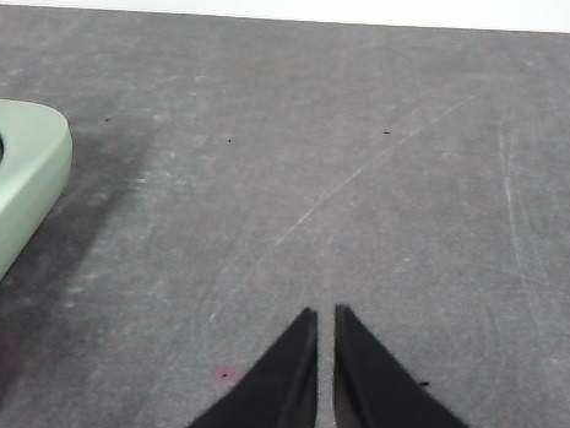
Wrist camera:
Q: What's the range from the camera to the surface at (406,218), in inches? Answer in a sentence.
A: The distance between the lens and the surface at (406,218) is 13.7 in.
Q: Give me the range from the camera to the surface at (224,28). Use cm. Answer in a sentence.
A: In camera coordinates, the surface at (224,28) has a depth of 63.6 cm.
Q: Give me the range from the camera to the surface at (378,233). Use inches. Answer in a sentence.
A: Looking through the camera, the surface at (378,233) is about 13.2 in away.
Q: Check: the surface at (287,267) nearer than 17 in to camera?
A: yes
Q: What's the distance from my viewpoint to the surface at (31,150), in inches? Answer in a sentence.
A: The z-distance from the camera to the surface at (31,150) is 11.8 in.
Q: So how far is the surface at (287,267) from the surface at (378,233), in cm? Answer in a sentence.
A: Measured in 3D, the distance from the surface at (287,267) to the surface at (378,233) is 6.4 cm.
